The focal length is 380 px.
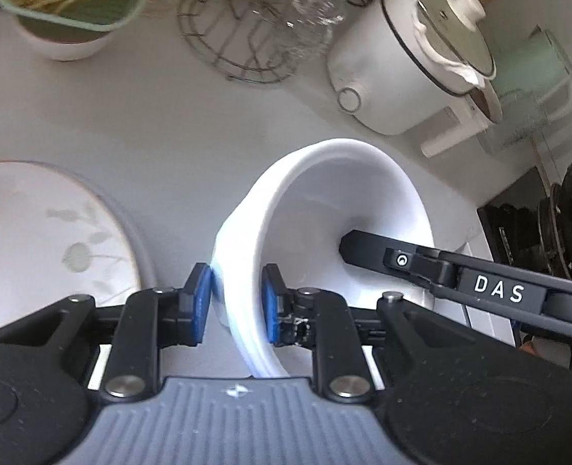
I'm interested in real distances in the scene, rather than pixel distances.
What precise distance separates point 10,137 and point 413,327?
1.115 ft

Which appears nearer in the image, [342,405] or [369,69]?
[342,405]

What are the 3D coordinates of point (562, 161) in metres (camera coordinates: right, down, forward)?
(0.804, -0.168, 0.882)

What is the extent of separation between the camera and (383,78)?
43.3 centimetres

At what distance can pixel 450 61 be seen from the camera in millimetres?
373

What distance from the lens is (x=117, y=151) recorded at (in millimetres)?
323

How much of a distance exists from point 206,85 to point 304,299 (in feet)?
1.132

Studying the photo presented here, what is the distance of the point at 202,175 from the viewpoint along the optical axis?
364 millimetres

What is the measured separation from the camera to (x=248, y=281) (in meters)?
0.126

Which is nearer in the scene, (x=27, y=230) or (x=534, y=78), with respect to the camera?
(x=27, y=230)

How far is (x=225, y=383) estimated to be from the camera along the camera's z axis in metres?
0.065

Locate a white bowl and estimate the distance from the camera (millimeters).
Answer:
(320, 200), 198 millimeters

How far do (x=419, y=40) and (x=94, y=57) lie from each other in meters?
0.351

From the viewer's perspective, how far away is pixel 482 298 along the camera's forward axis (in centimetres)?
15.3

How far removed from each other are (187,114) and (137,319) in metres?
0.325

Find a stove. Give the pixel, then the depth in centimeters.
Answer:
[560,215], 64.1 centimeters

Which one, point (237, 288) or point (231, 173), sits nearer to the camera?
point (237, 288)

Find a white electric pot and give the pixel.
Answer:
(407, 67)

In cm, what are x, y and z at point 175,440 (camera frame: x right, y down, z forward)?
(-1.5, 3.2, 5.0)

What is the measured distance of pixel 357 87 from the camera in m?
0.451
